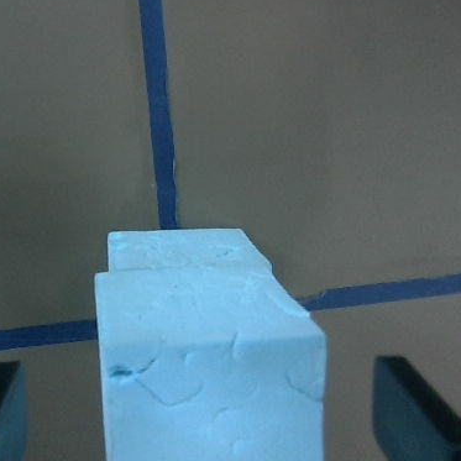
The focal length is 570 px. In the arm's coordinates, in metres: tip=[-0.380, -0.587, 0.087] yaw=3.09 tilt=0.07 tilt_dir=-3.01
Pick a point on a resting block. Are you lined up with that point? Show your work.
Resting block: at (214, 356)
Going straight down, the gripper lands at: (194, 372)
Offset right in the picture ≈ 0.004 m
Offset up in the picture ≈ 0.009 m
Picture right, in the arm's axes = (cos(yaw), sin(yaw)) = (cos(3.09), sin(3.09)) = (-0.999, 0.052)
Picture up, in the arm's axes = (-sin(yaw), cos(yaw)) = (-0.052, -0.999)
Move = offset right × picture right + offset up × picture up = 0.004 × (-0.999, 0.052) + 0.009 × (-0.052, -0.999) = (-0.004, -0.009) m
Target = tip + move = (-0.380, -0.587) + (-0.004, -0.009) = (-0.384, -0.596) m
Distance to move = √((-0.004)² + (-0.009)²) = 0.010 m
Lined up (within 0.02 m)? 0.010 < 0.02, so yes
